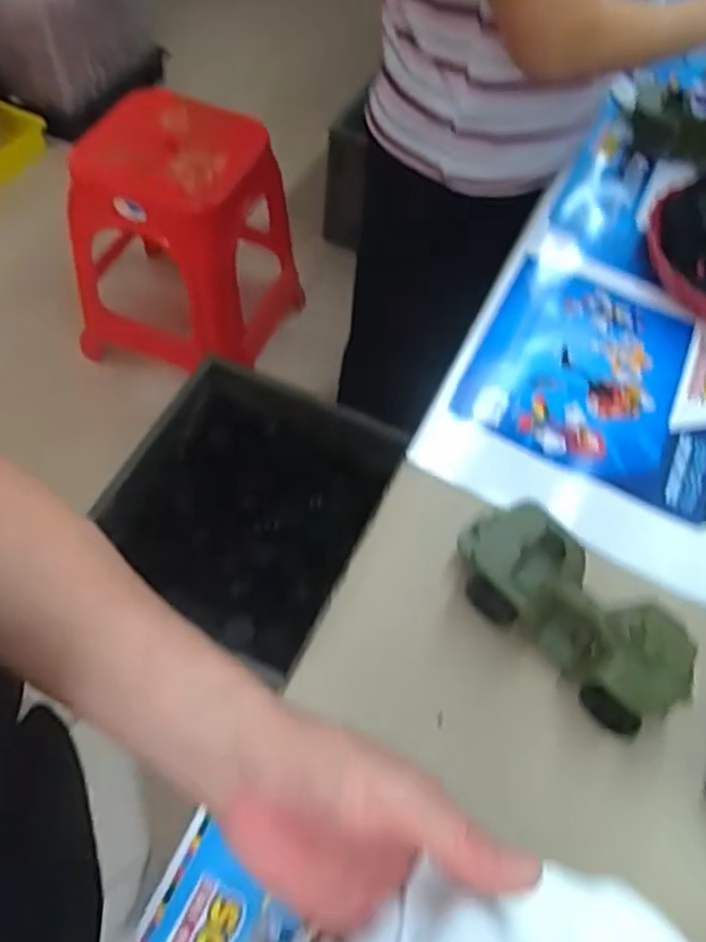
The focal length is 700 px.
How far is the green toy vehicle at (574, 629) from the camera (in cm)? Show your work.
Edge pixels: (476, 518), (677, 707)
True span ~ 21.1 cm
Span in the image = sqrt((677 - 476)**2 + (707 - 518)**2) = 276 px
Depth = focal length * true span / span in the image = 700 * 21.1 / 276 = 53.5 cm
